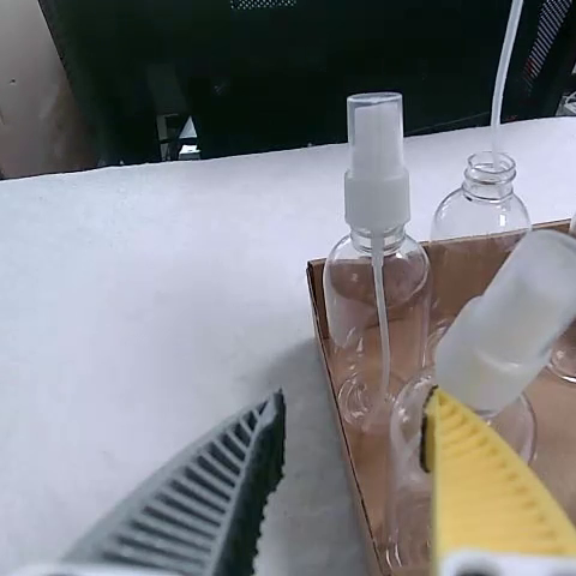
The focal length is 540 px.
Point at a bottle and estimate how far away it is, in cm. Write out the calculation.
Position in the image: (378, 269)
Edges: (324, 266), (427, 259)
Size in the image = √((427 − 324)² + (266 − 259)²) = 103 px
Real size ≈ 4.1 cm
Depth = focal length × real size ÷ size in the image = 540 × 4.1 ÷ 103 = 21.5 cm
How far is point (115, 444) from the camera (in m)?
0.27
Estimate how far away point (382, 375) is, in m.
0.24
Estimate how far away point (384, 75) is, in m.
0.59
